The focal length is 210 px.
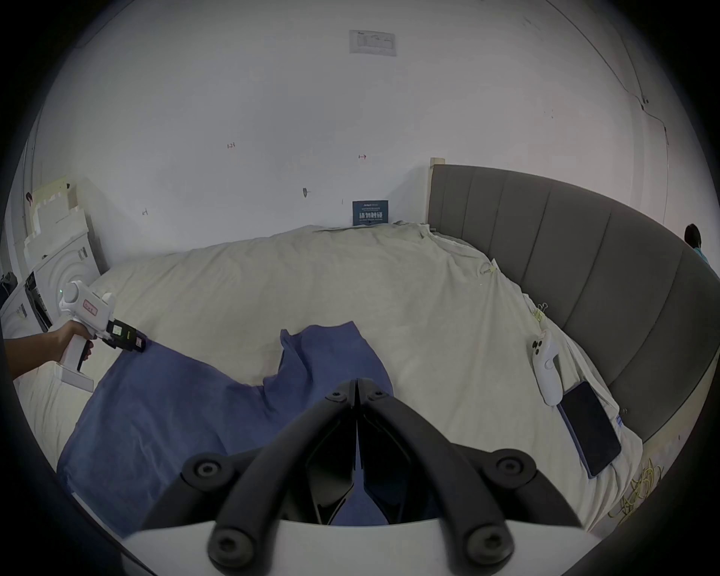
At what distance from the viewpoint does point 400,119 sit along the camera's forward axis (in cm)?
78.7

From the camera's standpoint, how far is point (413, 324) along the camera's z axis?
0.379 metres

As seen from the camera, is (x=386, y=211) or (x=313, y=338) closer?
(x=313, y=338)

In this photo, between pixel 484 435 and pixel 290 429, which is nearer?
pixel 290 429

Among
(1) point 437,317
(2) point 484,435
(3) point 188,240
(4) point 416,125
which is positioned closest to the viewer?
(2) point 484,435

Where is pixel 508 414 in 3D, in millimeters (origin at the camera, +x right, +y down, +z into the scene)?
(209, 178, 218)

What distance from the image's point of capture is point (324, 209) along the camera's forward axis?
3.188ft

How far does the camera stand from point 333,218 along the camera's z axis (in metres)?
1.002

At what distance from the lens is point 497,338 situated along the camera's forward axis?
1.083 ft

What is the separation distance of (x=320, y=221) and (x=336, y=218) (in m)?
0.080

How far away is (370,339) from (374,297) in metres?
0.120

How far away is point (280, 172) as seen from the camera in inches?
33.27

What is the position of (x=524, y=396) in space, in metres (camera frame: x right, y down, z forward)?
(0.250, 0.164, 0.234)

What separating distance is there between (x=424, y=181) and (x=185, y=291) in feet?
3.654

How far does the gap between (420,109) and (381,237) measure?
70.8 centimetres

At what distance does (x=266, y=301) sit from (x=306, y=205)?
2.135ft

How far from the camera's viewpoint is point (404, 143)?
2.806 ft

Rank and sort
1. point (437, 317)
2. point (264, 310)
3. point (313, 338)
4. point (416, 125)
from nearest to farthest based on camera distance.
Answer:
point (313, 338) → point (437, 317) → point (264, 310) → point (416, 125)

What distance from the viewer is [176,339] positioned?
0.338 meters

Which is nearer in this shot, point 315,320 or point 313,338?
point 313,338

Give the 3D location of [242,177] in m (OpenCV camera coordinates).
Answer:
(-0.555, -0.523, 0.814)

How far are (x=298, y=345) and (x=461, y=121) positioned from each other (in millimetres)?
1244

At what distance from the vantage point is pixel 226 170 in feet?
2.557
